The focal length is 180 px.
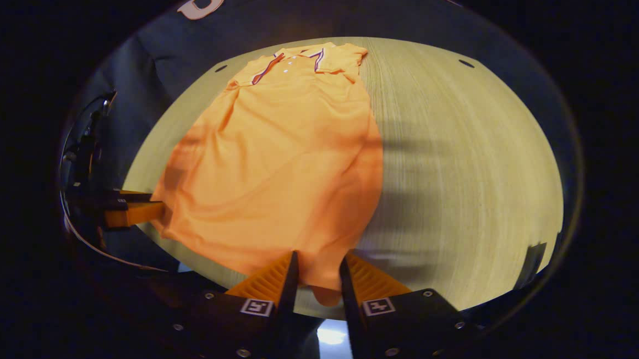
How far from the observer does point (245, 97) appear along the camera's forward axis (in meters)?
0.243

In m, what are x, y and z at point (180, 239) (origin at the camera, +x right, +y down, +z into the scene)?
(-0.165, 0.081, 0.150)

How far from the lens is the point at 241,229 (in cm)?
14.8

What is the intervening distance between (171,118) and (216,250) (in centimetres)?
43.9

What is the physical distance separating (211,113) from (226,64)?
0.443m

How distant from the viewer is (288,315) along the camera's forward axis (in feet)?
0.218

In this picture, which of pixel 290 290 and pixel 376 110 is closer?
pixel 290 290

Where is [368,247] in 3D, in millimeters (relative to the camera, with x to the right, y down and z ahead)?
(40, 62, 128)

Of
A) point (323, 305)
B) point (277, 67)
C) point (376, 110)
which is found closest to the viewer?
point (323, 305)

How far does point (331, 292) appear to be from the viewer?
11.7 cm

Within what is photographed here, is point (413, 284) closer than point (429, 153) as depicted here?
Yes

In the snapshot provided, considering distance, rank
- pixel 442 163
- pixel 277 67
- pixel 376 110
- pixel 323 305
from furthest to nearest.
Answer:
pixel 277 67 > pixel 376 110 > pixel 442 163 > pixel 323 305

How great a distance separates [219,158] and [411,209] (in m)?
0.218

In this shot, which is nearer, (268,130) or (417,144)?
(417,144)

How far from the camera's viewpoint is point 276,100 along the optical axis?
0.224 meters

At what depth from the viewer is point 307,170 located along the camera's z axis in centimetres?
16.2

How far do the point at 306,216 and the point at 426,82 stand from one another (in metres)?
0.303

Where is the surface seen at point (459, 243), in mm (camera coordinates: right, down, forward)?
(126, 64, 111)

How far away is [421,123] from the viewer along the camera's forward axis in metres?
0.175

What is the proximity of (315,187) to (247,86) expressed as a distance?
264 mm

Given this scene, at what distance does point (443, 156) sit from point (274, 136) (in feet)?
0.613

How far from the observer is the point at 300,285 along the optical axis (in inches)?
4.84

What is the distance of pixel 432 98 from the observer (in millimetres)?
193
